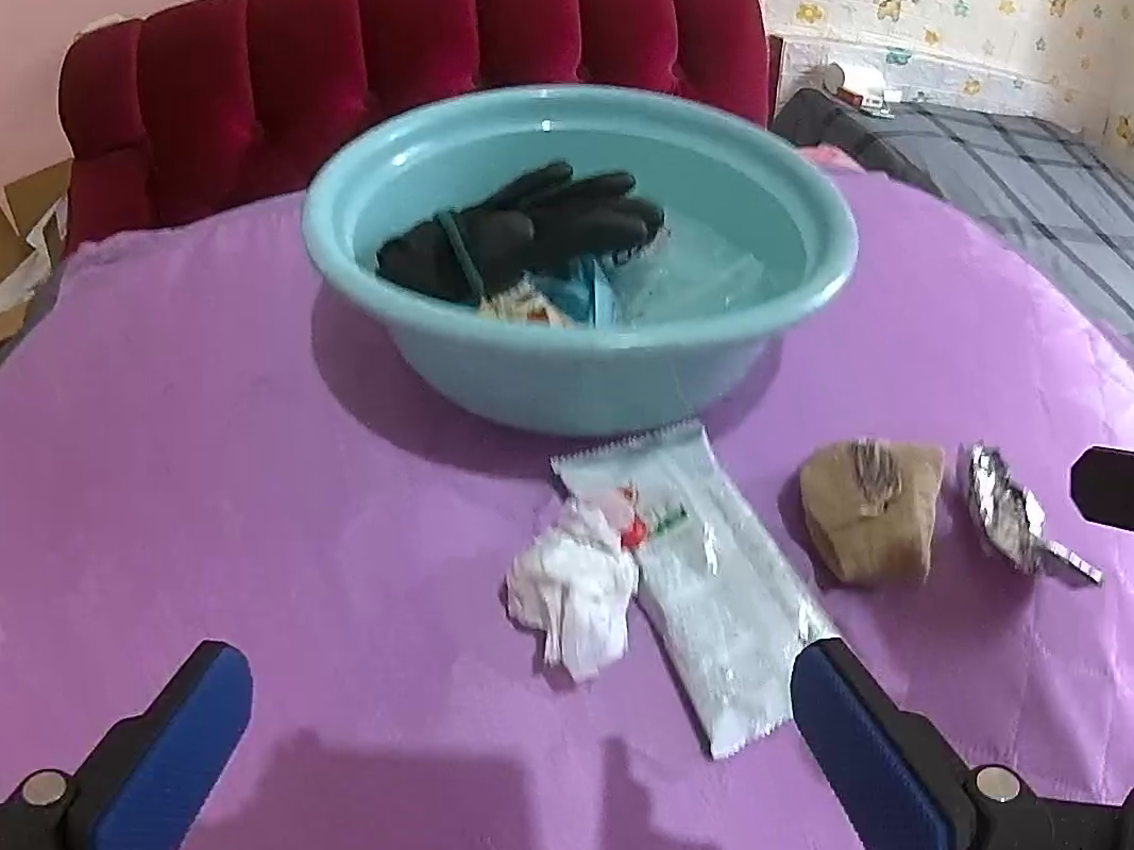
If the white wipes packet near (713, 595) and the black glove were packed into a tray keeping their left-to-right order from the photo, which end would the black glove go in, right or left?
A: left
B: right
A
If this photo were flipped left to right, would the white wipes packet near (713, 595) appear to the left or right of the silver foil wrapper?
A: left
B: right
B
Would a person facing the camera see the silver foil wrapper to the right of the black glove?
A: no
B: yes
A
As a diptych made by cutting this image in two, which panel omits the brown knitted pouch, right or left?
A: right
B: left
B
